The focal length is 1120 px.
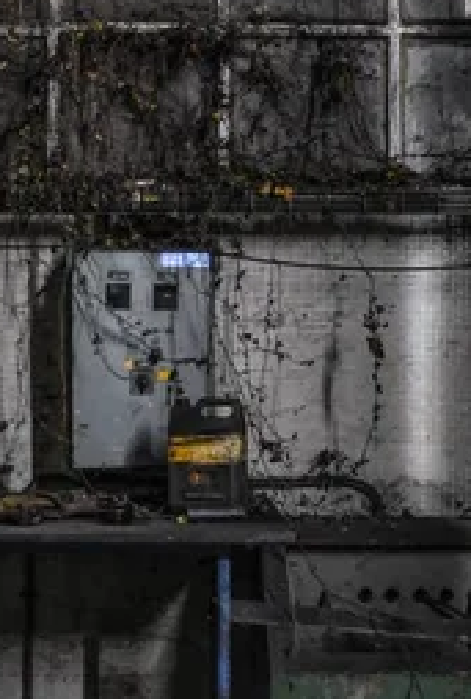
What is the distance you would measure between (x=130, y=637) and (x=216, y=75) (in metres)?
1.78

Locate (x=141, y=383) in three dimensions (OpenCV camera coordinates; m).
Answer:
(-0.27, 0.10, 3.23)

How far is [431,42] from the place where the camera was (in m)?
3.61

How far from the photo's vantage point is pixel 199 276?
128 inches

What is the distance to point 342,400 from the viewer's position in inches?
139

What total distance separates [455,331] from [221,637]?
4.16 ft

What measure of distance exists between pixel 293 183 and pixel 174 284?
1.82ft

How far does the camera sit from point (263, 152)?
3.54 m

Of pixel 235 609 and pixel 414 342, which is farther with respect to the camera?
pixel 414 342

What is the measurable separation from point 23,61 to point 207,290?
98 cm

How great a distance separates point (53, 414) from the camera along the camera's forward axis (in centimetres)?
349

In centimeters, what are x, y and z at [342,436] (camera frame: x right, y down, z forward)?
(34, 27, 354)

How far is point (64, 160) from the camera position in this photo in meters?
3.51

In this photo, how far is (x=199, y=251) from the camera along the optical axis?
3309mm

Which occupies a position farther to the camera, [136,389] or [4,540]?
[136,389]

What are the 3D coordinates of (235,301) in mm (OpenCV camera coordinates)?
(-1, -151, 3502)

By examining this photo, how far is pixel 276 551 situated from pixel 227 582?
379 millimetres

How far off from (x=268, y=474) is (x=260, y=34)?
1.39 meters

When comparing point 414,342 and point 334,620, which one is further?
point 414,342

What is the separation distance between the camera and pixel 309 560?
129 inches

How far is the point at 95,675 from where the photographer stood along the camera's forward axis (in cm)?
350
